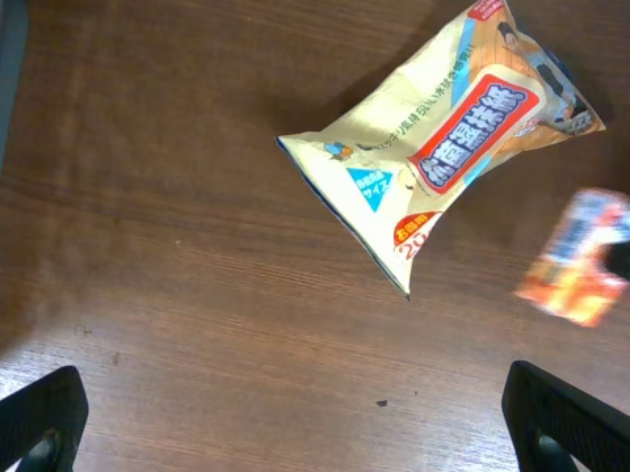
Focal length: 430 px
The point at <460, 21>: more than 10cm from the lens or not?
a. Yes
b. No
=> a
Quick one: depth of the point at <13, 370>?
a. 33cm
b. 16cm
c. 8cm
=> a
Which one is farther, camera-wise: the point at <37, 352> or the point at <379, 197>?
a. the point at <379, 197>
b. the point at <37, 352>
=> b
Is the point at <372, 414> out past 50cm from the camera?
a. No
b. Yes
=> a
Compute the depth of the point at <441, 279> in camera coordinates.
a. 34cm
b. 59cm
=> a
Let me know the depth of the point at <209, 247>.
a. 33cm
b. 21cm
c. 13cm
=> a
